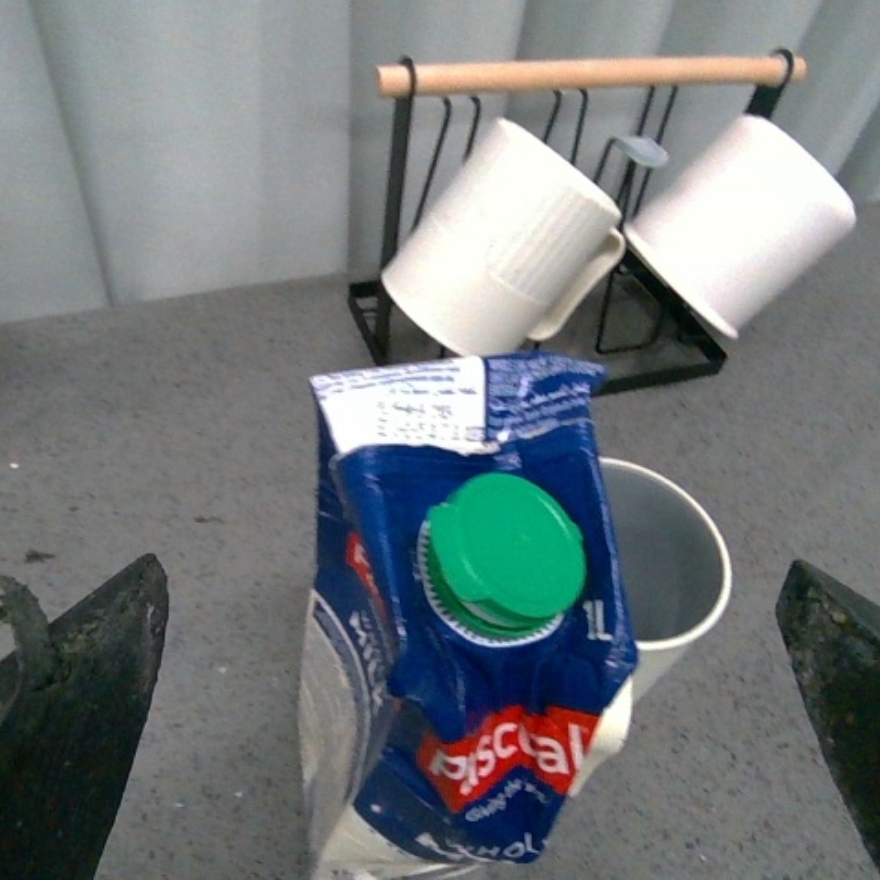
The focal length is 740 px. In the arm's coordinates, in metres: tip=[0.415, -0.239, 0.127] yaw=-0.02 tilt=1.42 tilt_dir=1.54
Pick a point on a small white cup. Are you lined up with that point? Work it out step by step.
Small white cup: pixel (516, 242)
Where the gripper would land if it went straight down: (437, 742)
Error right in the image ≈ 0.047 m
Error up in the image ≈ 0.255 m
Image right, in the arm's axes = (cos(yaw), sin(yaw)) = (cos(-0.02), sin(-0.02)) = (1.000, -0.020)
Image up, in the arm's axes = (-sin(yaw), cos(yaw)) = (0.020, 1.000)
Move = error right * image right + error up * image up = 0.047 * (1.000, -0.020) + 0.255 * (0.020, 1.000) = (0.052, 0.254) m
New position = tip + move = (0.415, -0.239) + (0.052, 0.254) = (0.467, 0.015) m
Length of the move = sqrt(0.052^2 + 0.254^2) = 0.259 m
Lined up (within 0.02 m)? 0.259 >= 0.02, so no
